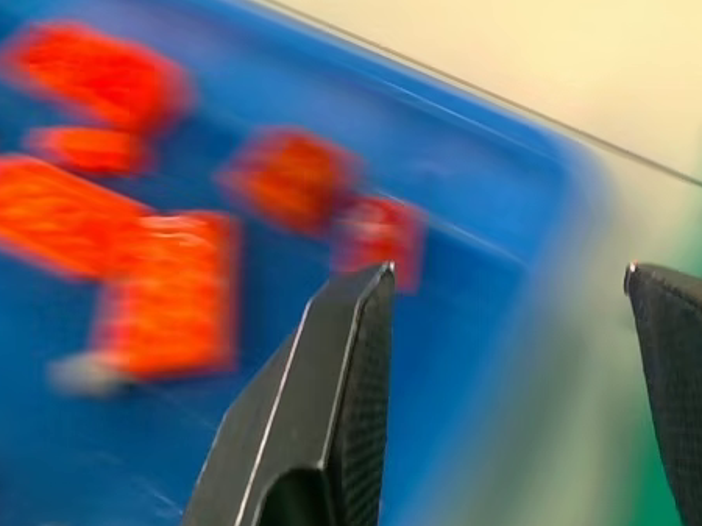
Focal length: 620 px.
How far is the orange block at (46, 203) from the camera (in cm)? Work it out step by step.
Physical span ≈ 3.4 cm
Endpoints: (23, 257), (60, 171)
Span in the image = √((60 - 23)² + (257 - 171)²) = 94 px
Distance = focal length · physical span / span in the image = 620 · 3.4 / 94 = 22.4 cm
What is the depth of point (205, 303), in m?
0.196
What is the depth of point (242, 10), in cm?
27.5
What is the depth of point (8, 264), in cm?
21.5
